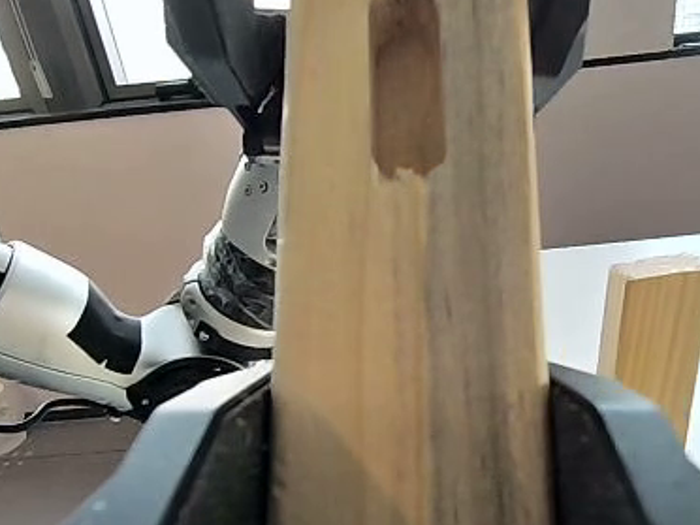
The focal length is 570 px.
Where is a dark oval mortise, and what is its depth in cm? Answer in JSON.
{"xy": [401, 17], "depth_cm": 9.4}
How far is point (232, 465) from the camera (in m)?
0.08
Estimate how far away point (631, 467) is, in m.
0.07
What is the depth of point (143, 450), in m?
0.07
